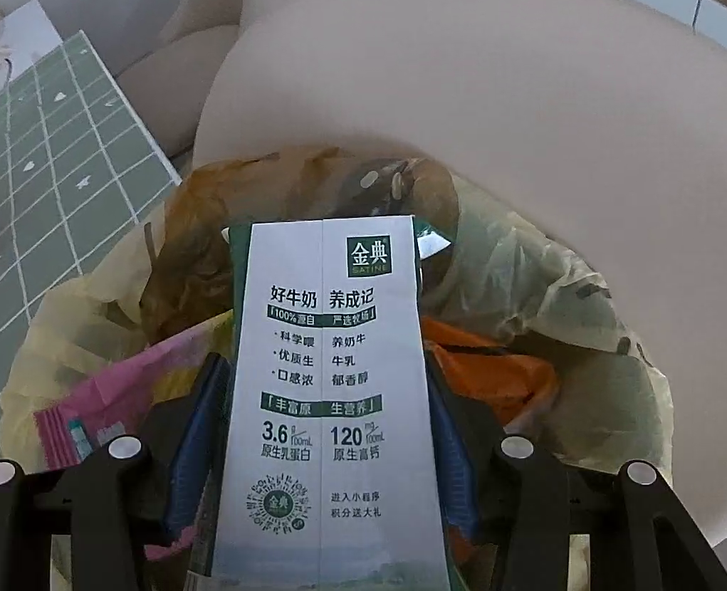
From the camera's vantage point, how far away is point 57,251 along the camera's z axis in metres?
0.24

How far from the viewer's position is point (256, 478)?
94 millimetres

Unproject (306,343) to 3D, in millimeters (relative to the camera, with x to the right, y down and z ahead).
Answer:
(-15, 13, 115)

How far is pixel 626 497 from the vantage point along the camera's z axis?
6.5 cm

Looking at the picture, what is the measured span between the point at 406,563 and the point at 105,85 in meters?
0.45

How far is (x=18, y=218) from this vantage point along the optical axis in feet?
0.88

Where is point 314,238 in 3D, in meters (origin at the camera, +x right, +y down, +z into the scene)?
(-0.015, -0.017, 0.133)

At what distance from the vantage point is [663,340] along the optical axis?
0.15 meters

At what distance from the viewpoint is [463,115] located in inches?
6.31

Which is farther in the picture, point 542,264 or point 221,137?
point 221,137

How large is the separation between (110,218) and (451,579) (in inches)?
10.67

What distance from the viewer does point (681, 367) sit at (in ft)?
0.48

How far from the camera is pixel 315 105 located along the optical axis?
0.590 ft

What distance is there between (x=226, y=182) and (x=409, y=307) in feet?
0.32

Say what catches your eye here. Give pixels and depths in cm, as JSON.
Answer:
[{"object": "yellow trash bag", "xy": [589, 288], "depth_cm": 16.0}, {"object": "orange wrapper", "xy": [490, 374], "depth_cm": 17.5}, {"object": "pink wrapper", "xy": [105, 409], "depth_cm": 11.5}]

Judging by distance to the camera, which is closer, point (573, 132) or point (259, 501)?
point (259, 501)

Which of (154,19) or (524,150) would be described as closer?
(524,150)

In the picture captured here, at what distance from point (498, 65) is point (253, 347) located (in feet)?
0.43
